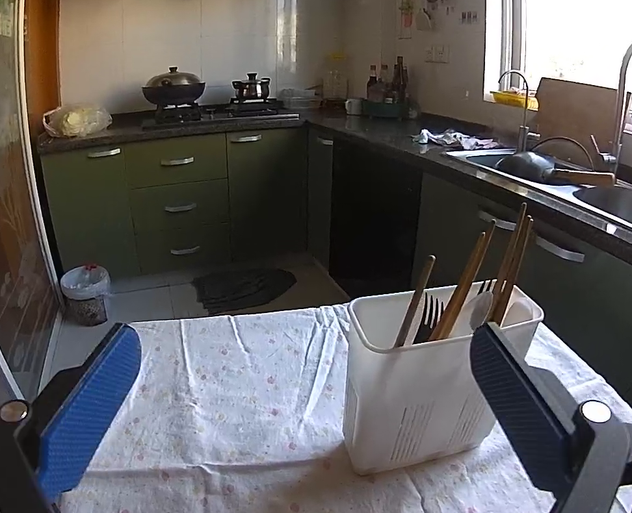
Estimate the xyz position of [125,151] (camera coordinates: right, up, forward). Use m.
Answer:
(-0.831, 0.445, 1.565)

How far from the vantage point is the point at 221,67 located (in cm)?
207.3

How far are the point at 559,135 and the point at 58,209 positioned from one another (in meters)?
2.043

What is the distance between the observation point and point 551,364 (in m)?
0.432

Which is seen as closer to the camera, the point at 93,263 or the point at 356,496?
the point at 356,496

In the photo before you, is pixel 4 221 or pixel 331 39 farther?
pixel 331 39

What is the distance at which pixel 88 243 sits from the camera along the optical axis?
5.481 ft

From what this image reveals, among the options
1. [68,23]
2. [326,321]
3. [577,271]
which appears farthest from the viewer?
[68,23]

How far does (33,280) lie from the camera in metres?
1.301

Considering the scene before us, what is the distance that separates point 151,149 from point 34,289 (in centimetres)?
79.2

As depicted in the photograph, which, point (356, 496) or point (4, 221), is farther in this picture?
point (4, 221)

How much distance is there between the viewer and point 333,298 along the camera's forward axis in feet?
6.135

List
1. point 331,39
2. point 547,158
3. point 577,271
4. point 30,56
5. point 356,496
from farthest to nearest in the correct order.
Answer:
point 331,39, point 30,56, point 547,158, point 577,271, point 356,496

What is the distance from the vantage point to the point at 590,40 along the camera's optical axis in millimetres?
1052

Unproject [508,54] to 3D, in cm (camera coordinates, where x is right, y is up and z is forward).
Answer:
(84.8, 85.1, 142.9)

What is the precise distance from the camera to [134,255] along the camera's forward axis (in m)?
1.795

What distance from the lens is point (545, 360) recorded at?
44.2 centimetres

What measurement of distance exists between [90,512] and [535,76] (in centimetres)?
182.2

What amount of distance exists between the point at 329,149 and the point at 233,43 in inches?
39.22

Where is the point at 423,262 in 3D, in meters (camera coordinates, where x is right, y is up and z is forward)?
(0.331, -0.020, 1.206)

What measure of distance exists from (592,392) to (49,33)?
7.950 feet

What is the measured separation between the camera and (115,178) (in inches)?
62.84

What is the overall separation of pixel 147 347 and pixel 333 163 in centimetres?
134.0
